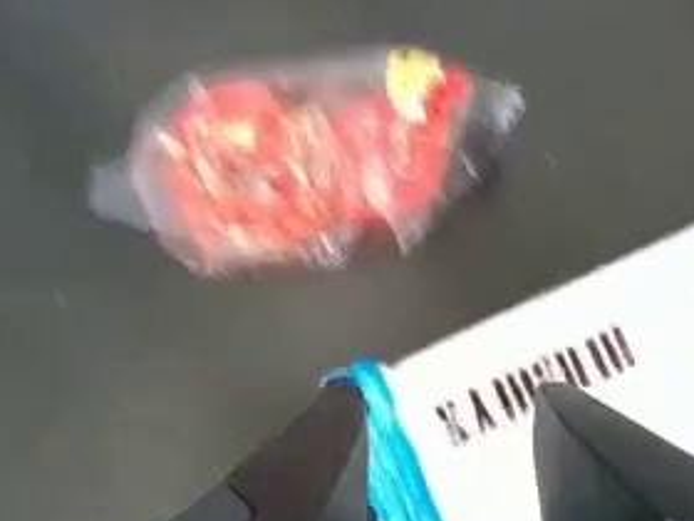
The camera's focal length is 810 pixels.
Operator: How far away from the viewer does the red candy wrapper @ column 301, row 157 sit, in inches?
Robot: 4.9 in
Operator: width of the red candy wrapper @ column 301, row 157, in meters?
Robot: 0.033 m
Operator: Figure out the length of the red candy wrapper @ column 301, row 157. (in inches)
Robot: 2.9 in
